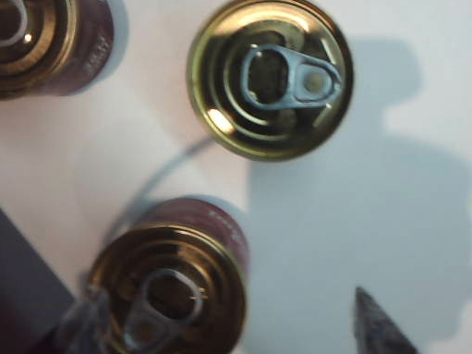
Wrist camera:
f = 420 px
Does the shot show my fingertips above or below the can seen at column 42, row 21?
below

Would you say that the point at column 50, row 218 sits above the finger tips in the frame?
yes

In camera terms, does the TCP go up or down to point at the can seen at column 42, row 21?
up

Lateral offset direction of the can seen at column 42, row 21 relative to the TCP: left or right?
left

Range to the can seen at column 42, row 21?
5.3 inches

